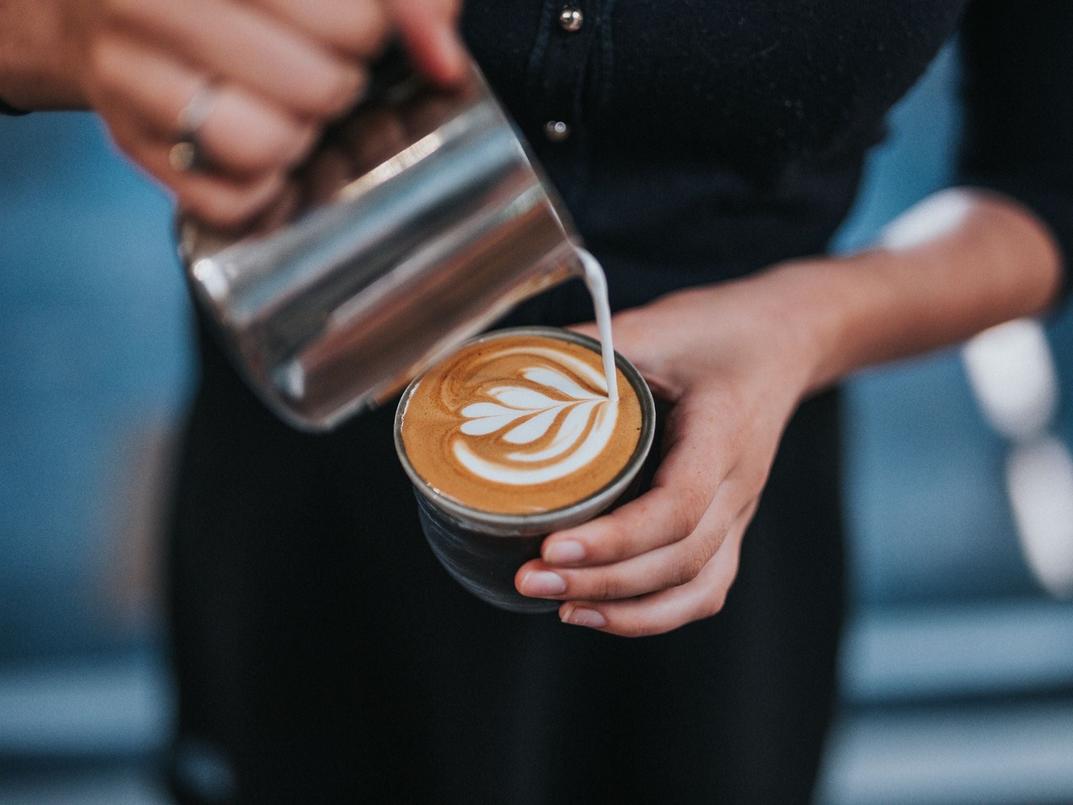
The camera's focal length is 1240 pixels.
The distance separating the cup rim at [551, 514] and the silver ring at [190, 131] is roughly 15.9cm.
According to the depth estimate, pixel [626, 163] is 45.6cm from the camera.
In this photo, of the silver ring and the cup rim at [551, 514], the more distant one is the cup rim.
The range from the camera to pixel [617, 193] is 45.9cm.
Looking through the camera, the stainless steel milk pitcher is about 34.4cm away.
